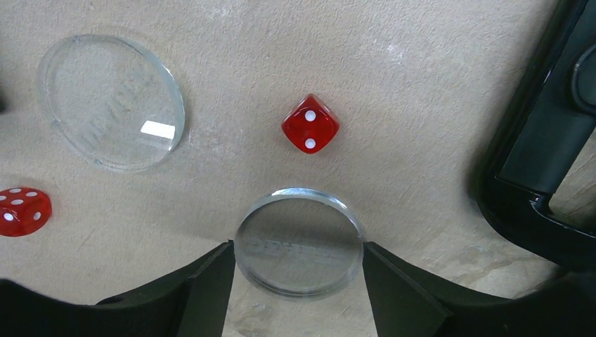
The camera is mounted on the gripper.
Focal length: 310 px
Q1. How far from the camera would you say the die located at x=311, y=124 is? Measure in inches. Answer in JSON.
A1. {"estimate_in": 4.5}

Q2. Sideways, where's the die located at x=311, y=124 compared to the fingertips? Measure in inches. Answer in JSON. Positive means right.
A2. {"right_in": 0.2}

